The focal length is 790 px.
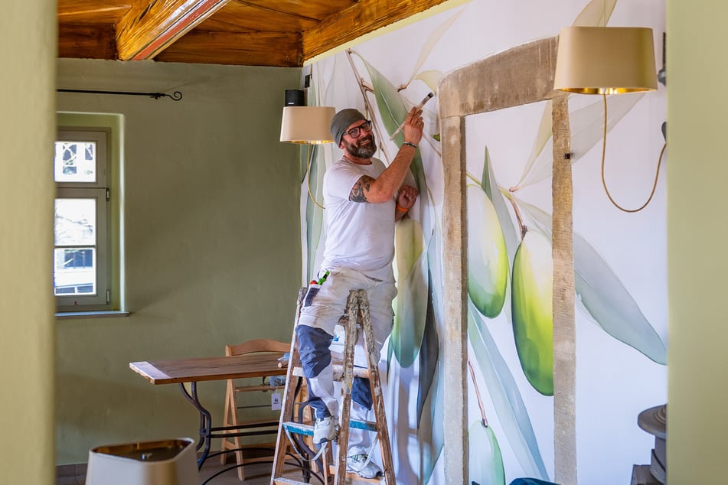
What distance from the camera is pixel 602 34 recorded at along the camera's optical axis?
8.00 ft

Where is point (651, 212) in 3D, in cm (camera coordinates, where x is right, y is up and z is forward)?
(97, 10, 266)

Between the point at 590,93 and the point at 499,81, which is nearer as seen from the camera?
the point at 590,93

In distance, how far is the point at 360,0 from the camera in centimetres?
493

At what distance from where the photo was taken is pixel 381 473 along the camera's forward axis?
4219mm

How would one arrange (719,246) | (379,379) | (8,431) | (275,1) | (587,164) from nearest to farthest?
(8,431)
(719,246)
(587,164)
(379,379)
(275,1)

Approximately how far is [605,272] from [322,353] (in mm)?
1679

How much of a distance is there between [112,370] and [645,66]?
448cm

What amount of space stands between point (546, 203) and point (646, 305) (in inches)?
27.0

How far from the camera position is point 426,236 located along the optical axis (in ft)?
13.8

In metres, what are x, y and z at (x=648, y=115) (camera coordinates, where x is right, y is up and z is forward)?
(0.95, 0.43, 2.64)

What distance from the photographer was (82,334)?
5.62 meters

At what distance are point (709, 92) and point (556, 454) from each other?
180cm

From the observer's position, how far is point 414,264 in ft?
14.3

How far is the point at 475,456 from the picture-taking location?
12.5ft

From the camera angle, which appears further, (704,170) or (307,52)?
(307,52)

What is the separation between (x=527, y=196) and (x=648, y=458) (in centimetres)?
117

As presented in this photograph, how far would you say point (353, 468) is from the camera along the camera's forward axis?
4.28 meters

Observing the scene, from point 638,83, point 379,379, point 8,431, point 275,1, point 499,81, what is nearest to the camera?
point 8,431

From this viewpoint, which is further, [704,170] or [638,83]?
[638,83]

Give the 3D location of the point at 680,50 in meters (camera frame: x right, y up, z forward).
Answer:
(0.76, 0.46, 1.88)

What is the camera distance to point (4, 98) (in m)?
0.86

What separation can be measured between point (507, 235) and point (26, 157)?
9.24 ft
